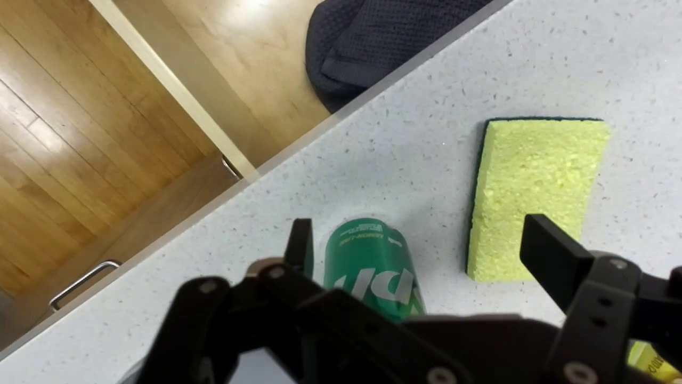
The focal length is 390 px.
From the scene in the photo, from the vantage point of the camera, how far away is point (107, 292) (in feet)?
0.901

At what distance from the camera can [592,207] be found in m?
0.271

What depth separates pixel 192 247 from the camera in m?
0.264

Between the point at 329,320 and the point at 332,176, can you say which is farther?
the point at 332,176

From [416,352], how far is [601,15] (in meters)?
0.234

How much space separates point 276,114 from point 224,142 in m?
0.089

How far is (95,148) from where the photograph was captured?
1183 millimetres

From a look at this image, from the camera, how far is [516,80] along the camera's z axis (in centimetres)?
23.2

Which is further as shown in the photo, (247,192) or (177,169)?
(177,169)

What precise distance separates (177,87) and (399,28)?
0.599 feet

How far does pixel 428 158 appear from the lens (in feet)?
0.815

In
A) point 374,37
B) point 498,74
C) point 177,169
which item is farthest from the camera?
point 177,169

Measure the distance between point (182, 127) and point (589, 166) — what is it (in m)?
1.123

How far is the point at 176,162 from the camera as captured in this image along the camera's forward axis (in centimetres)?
119.6

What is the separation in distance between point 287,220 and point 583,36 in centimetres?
20.8

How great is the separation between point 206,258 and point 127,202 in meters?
1.144

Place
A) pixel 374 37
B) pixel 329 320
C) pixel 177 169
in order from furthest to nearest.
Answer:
pixel 177 169
pixel 374 37
pixel 329 320

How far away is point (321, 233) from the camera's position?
0.872 ft

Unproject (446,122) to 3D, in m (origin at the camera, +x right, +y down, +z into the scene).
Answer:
(0.063, -0.042, 0.240)

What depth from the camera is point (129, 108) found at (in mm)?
1133

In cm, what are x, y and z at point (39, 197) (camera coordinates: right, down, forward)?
(-97.0, 1.6, 124.8)

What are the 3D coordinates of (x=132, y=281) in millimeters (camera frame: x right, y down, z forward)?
(-146, 62, 271)

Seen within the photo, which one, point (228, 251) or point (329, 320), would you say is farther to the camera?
point (228, 251)
